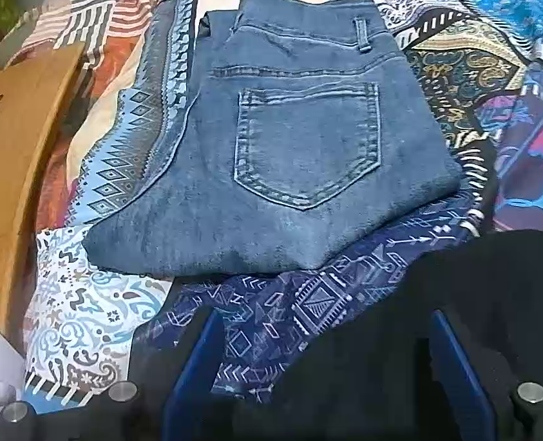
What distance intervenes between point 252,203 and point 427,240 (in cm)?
12.2

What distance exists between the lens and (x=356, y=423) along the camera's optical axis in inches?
5.00

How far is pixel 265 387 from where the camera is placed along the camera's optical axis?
0.18 metres

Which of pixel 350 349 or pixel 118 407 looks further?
pixel 350 349

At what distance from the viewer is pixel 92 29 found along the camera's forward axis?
0.65 m

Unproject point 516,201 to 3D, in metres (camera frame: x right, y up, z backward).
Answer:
(0.129, 0.010, -0.182)

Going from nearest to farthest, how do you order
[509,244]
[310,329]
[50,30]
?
[509,244] < [310,329] < [50,30]

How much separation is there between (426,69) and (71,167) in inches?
13.67

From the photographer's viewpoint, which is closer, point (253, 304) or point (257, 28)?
point (253, 304)

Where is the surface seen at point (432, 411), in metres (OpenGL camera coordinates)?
(0.053, -0.067, -0.117)

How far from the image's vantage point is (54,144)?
1.473 ft

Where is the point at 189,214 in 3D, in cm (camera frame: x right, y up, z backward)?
(-5.4, 0.4, -25.7)

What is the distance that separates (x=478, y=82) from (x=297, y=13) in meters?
0.20

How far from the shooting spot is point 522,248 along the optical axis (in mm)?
137

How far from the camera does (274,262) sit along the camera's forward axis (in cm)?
23.6

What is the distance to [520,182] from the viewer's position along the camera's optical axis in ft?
0.61

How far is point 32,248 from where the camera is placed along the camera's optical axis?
372mm

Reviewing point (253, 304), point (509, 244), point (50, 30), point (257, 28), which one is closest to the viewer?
point (509, 244)

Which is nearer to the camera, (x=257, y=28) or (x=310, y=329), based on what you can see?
(x=310, y=329)

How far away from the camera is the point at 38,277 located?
0.24 meters

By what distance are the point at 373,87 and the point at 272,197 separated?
139 millimetres

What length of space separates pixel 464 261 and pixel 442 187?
0.07m

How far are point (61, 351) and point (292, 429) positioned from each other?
14.7cm
